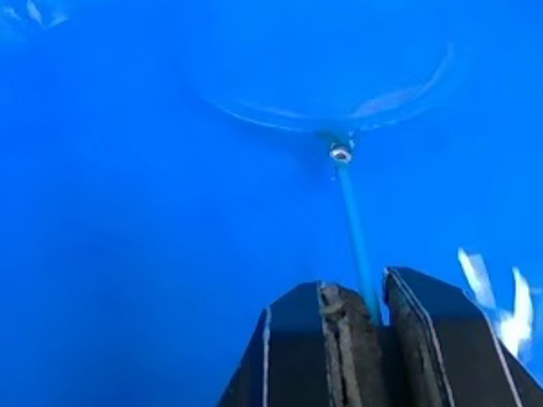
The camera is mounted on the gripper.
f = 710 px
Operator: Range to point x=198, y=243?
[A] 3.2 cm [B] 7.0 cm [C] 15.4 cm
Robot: [C]
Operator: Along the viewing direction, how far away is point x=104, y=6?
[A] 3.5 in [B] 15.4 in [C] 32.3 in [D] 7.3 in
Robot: [D]
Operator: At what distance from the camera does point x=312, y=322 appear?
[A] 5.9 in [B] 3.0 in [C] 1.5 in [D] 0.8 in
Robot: [B]
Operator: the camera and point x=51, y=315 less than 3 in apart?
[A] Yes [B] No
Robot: [B]
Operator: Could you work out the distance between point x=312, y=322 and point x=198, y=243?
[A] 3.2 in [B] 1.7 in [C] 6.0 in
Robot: [A]
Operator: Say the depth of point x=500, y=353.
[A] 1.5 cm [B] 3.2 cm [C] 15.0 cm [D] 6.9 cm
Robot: [D]
